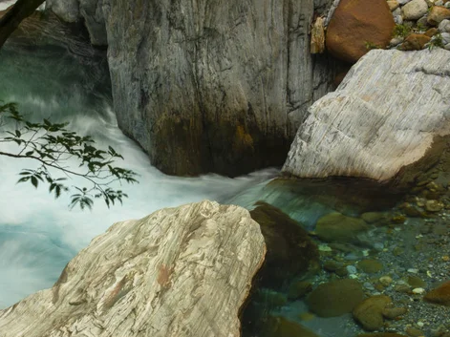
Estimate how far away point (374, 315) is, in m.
3.908
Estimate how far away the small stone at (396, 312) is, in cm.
385.2
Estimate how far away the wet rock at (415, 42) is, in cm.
647.3
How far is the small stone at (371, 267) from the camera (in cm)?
446.5
